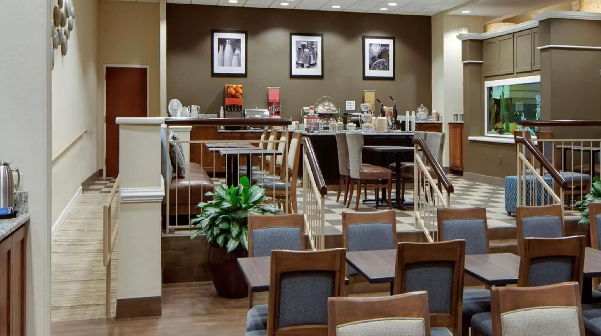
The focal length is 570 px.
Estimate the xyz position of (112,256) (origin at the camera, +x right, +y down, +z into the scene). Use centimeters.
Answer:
(-188, 89, 568)

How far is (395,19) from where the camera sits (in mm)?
11986

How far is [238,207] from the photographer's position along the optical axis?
4.73 meters

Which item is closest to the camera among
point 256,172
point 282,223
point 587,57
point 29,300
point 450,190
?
point 29,300

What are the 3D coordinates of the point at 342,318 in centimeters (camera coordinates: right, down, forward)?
(14, 49, 185)

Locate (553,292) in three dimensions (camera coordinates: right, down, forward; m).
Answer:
(0.89, 0.44, 2.04)

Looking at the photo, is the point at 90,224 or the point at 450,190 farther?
the point at 90,224

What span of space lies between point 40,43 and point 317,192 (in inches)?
107

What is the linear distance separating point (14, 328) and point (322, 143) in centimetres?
642

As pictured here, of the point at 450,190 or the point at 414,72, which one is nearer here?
the point at 450,190

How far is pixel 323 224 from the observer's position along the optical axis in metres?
4.78

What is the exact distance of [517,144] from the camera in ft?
20.6

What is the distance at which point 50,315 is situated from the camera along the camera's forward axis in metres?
2.89

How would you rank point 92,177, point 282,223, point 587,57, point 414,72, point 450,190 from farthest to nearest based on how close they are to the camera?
point 414,72
point 92,177
point 587,57
point 450,190
point 282,223

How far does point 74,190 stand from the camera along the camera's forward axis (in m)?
8.16

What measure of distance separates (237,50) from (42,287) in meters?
8.80

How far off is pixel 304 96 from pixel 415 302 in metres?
9.87

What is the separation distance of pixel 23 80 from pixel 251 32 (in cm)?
877

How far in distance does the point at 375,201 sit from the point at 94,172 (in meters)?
5.70

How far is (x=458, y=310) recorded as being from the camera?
2675 mm

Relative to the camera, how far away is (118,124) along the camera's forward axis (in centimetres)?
434

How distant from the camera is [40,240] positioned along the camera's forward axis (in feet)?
9.30

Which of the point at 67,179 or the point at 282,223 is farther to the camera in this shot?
the point at 67,179
